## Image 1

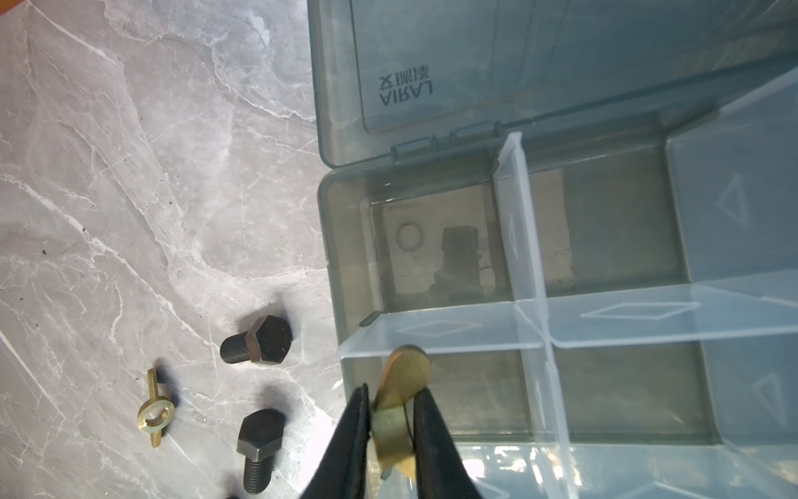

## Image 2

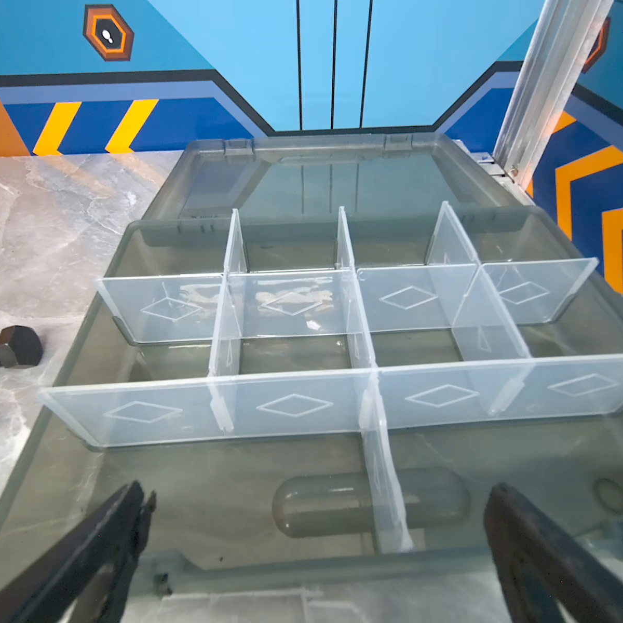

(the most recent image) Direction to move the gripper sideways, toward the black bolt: left.
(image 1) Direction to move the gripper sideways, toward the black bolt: left.
